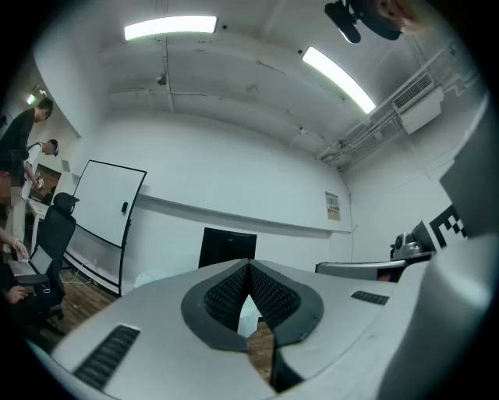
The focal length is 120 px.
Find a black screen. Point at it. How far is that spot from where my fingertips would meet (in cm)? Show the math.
Where the fingertips would meet: pixel (257, 254), depth ≈ 11.0 cm
Black screen: pixel (227, 248), depth ≈ 80.8 cm
Ahead = object depth − fingertip depth = 80.8 − 11.0 = 69.8 cm
Right of the fingertips ≈ -16.5 cm
Down from the fingertips ≈ 30.0 cm
Straight-line distance = √(ahead² + right² + down²) = √(69.8² + (-16.5)² + 30.0²) = 77.7 cm
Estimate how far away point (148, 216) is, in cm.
121.3
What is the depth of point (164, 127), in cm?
145.3
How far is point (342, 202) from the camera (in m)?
2.147
